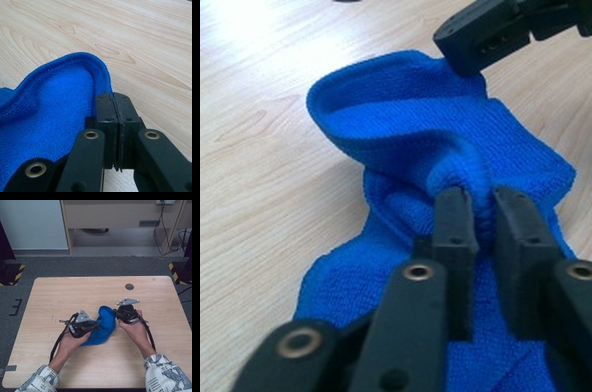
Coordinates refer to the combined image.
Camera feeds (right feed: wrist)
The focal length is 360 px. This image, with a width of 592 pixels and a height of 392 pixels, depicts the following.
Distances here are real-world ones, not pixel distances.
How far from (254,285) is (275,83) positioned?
15.6cm

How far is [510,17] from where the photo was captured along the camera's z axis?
0.15 m

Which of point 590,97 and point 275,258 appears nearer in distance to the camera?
point 275,258

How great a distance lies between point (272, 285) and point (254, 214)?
44mm

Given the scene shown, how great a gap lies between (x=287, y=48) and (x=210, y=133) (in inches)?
4.04

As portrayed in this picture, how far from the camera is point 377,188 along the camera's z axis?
0.540ft

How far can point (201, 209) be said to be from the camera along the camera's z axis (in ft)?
0.66

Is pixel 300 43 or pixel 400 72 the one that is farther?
pixel 300 43

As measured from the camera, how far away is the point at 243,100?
258 mm

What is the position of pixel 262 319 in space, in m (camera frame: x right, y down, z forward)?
(-0.057, 0.054, 0.164)

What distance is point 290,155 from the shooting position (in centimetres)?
22.4

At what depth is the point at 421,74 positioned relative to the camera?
0.581 ft

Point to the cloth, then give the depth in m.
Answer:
[424, 139], 0.128 m

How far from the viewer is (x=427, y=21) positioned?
12.60 inches

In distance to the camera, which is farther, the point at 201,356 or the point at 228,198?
the point at 228,198

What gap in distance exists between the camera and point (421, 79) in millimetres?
178

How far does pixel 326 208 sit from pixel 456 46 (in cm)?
10.7

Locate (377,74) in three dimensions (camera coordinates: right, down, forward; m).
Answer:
(-0.009, -0.061, 0.180)
